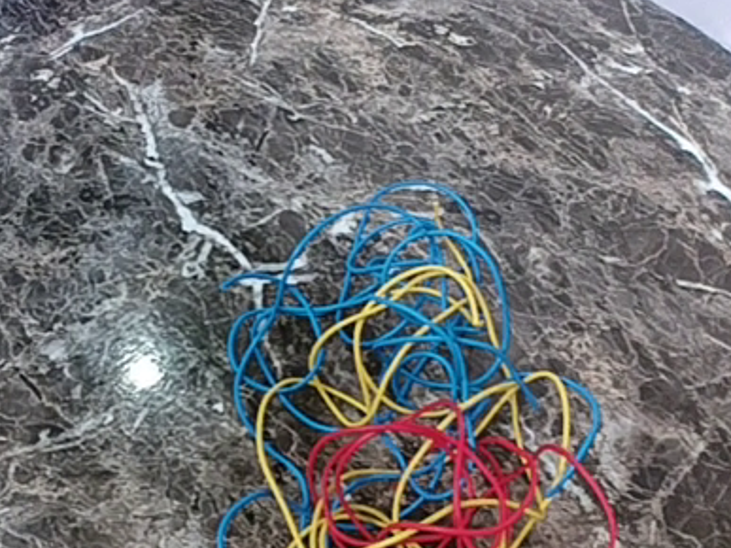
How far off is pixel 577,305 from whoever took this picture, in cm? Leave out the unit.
27.4
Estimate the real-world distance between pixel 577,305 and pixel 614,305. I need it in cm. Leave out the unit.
1.9
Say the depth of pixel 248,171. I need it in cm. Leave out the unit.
30.9
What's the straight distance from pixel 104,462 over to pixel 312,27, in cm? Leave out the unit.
28.0
